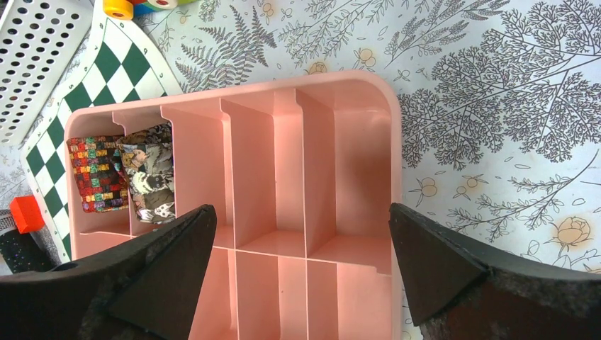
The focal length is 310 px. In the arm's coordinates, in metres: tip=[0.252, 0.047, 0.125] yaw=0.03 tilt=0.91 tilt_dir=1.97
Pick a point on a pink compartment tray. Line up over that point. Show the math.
Pink compartment tray: at (286, 144)
Spot straight below the gripper: (363, 189)
Offset right in the image ≈ -0.071 m
Offset up in the image ≈ 0.039 m
Image right, in the arm's axes = (cos(yaw), sin(yaw)) = (cos(0.03), sin(0.03)) = (1.000, 0.030)
Image up, in the arm's axes = (-sin(yaw), cos(yaw)) = (-0.030, 1.000)
Move = offset right · image right + offset up · image up = -0.071 · (1.000, 0.030) + 0.039 · (-0.030, 1.000) = (-0.072, 0.037) m
Target = tip + move = (0.252, 0.047) + (-0.072, 0.037) = (0.180, 0.084) m
Distance to move = √((-0.072)² + 0.037²) = 0.081 m
Lined up before the move (within 0.02 m)? 0.081 ≥ 0.02, so no
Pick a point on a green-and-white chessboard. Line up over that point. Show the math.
Green-and-white chessboard: at (124, 74)
Spot straight below the gripper: (363, 189)
Offset right in the image ≈ -0.294 m
Offset up in the image ≈ 0.132 m
Image right, in the arm's axes = (cos(yaw), sin(yaw)) = (cos(0.03), sin(0.03)) = (1.000, 0.030)
Image up, in the arm's axes = (-sin(yaw), cos(yaw)) = (-0.030, 1.000)
Move = offset right · image right + offset up · image up = -0.294 · (1.000, 0.030) + 0.132 · (-0.030, 1.000) = (-0.298, 0.123) m
Target = tip + move = (0.252, 0.047) + (-0.298, 0.123) = (-0.046, 0.170) m
Distance to move = √((-0.298)² + 0.123²) = 0.322 m
Lined up before the move (within 0.02 m)? 0.322 ≥ 0.02, so no
